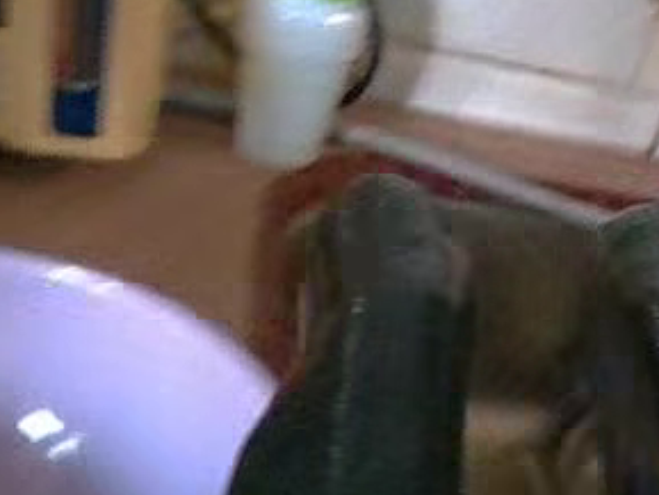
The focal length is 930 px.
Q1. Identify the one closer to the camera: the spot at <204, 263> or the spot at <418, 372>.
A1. the spot at <418, 372>

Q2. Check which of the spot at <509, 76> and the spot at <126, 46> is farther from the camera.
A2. the spot at <509, 76>

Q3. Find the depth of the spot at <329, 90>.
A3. about 16.0 inches

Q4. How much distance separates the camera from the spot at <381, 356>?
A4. about 2.8 inches

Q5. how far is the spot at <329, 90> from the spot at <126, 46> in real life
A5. about 4.1 inches

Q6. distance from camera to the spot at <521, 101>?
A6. about 20.4 inches

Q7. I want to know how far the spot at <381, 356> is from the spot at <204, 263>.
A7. about 11.0 inches

